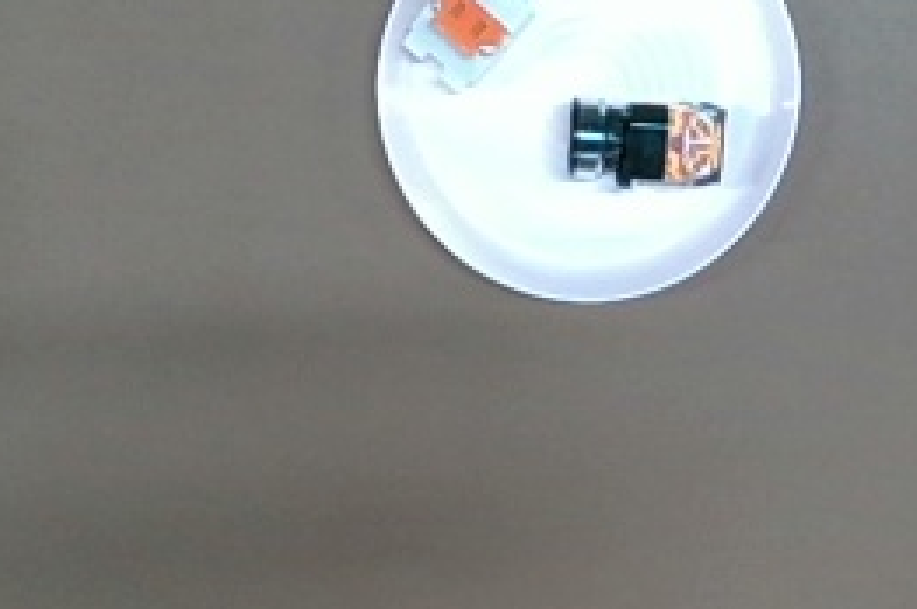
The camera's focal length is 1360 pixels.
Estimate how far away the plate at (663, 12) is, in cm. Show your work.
Real size ≈ 18.4 cm
Edge pixels: (379, 85), (799, 85)
Size in the image = 799 − 379 = 420 px
Depth = focal length × real size ÷ size in the image = 1360 × 18.4 ÷ 420 = 59.6 cm
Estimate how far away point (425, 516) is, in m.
0.644
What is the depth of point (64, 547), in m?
0.652
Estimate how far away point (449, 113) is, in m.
0.607
